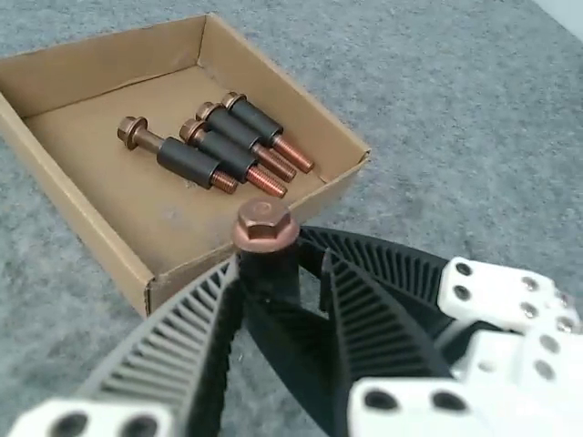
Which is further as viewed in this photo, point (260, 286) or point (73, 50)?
point (73, 50)

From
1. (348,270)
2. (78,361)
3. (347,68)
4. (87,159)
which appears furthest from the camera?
(347,68)

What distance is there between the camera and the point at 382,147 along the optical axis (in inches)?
13.33

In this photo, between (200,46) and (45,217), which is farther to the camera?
(200,46)

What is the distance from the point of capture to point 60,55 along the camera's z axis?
0.781 feet

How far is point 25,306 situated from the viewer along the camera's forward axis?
0.186m

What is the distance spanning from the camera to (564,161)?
0.384 m

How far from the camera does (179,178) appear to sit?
25.1cm

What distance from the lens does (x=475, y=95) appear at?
16.40 inches

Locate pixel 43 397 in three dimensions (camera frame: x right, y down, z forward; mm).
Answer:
(-100, 71, 166)

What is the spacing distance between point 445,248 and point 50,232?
0.796ft

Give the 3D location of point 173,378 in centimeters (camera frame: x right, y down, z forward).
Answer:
(-2.3, 3.1, 8.2)

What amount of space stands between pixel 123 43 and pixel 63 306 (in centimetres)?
16.6

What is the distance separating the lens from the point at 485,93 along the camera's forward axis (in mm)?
424

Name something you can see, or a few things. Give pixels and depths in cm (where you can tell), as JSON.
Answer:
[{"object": "bolt", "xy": [261, 227], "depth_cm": 12.3}, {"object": "box", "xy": [72, 209]}, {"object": "black sleeve", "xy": [269, 272], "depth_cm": 12.5}]

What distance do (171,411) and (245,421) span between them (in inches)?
4.67

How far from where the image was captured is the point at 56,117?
0.841ft

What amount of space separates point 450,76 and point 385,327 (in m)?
0.402
